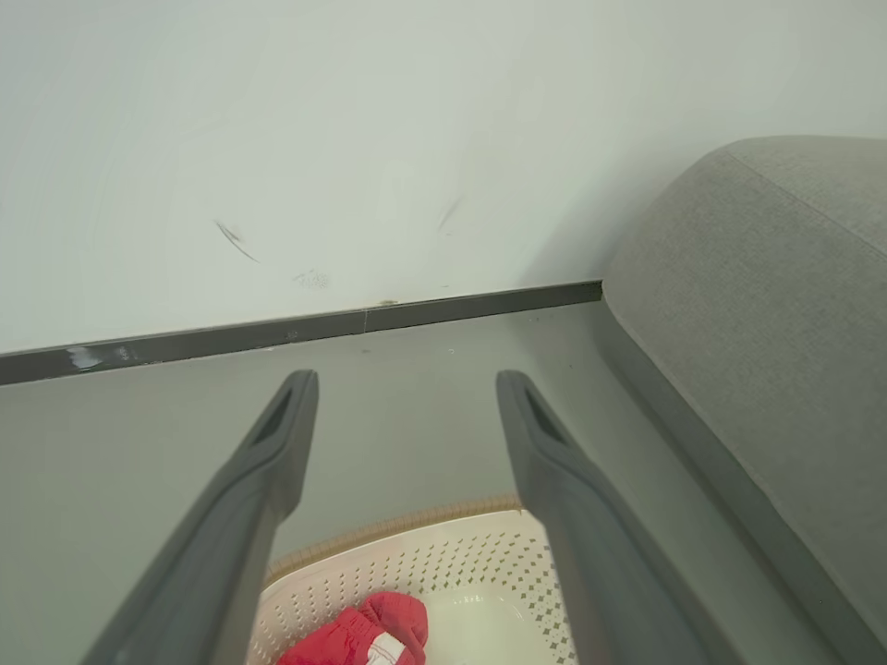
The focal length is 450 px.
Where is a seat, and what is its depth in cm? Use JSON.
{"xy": [822, 304], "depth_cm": 36.7}
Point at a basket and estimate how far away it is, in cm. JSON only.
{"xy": [463, 555], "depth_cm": 37.5}
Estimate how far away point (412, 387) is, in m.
0.596
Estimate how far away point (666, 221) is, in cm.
50.3
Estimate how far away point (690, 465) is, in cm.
55.7
